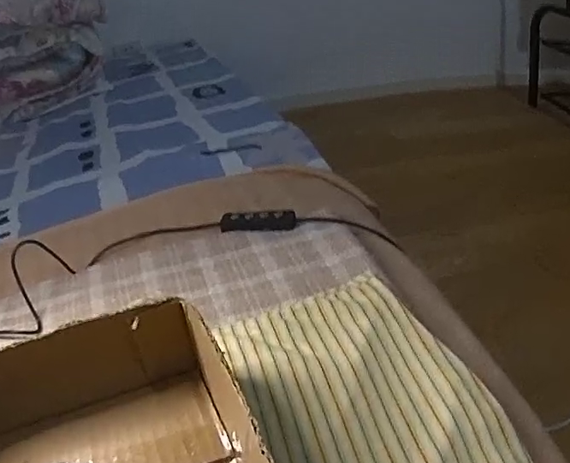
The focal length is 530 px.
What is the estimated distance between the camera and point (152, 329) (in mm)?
308

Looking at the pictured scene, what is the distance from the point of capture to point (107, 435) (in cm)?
28.8

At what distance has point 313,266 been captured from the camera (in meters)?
0.428

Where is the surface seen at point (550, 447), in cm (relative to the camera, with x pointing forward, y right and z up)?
(28.4, 17.4, -12.3)

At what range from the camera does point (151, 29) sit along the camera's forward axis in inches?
57.60

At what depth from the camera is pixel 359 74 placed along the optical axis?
5.790ft

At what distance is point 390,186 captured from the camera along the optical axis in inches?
49.14

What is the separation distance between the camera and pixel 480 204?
1.167m

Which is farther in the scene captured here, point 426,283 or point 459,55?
point 459,55

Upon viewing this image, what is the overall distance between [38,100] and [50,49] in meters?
0.119

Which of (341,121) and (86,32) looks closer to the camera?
(86,32)

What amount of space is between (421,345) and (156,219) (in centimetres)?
30.4

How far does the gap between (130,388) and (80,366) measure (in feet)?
0.121

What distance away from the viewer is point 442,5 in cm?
171.2

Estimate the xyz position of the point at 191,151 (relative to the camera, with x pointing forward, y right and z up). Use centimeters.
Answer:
(71.0, -12.4, 11.1)

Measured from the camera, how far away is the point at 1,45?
3.032ft

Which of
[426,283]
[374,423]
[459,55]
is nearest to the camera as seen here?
[374,423]

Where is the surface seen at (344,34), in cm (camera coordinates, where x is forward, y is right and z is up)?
(167.7, 21.4, 66.3)

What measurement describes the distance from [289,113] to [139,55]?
1.736 ft

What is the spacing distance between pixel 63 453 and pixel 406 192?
105.9cm

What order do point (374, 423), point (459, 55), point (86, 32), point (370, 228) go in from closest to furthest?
point (374, 423) < point (370, 228) < point (86, 32) < point (459, 55)

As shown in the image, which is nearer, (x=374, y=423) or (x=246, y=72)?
(x=374, y=423)

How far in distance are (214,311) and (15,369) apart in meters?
0.157
